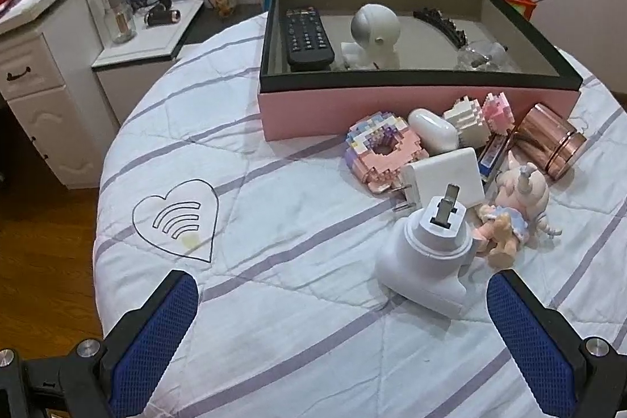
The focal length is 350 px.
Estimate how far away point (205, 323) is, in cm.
17.5
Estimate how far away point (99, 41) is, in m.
0.883
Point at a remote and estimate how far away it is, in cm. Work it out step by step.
Location: (308, 37)
Edge pixels: (285, 42), (327, 36)
Apparent size = sqrt((327 - 285)^2 + (42 - 36)^2) = 42 px
Physical size ≈ 4.2 cm
Depth = focal length * physical size / apparent size = 350 * 4.2 / 42 = 35.0 cm
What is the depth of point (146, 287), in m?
0.186
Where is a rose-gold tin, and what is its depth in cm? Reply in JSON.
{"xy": [550, 139], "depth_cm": 24.0}
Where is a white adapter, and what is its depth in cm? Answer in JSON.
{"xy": [447, 174], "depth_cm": 21.9}
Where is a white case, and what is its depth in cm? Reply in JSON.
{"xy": [433, 128], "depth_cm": 24.0}
